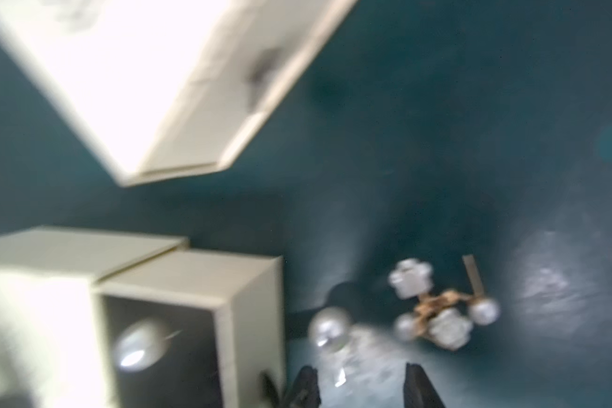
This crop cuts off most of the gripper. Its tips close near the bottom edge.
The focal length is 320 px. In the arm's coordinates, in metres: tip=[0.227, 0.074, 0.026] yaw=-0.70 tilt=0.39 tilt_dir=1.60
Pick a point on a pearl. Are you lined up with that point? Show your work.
Pearl: pixel (331, 322)
Where the gripper would land: (363, 349)
Error right in the picture: about -0.011 m
Error up in the picture: about 0.010 m
Picture right, in the arm's axes = (cos(yaw), sin(yaw)) = (cos(-0.70), sin(-0.70)) = (0.765, -0.644)
Picture up, in the arm's axes = (-sin(yaw), cos(yaw)) = (0.644, 0.765)
Move = error right * picture right + error up * picture up = -0.011 * (0.765, -0.644) + 0.010 * (0.644, 0.765) = (-0.002, 0.015) m
Target = tip + move = (0.227, 0.074) + (-0.002, 0.015) = (0.225, 0.089) m
Length of the move = sqrt((-0.002)^2 + 0.015^2) = 0.015 m
Lined up (within 0.02 m)? 0.015 < 0.02, so yes
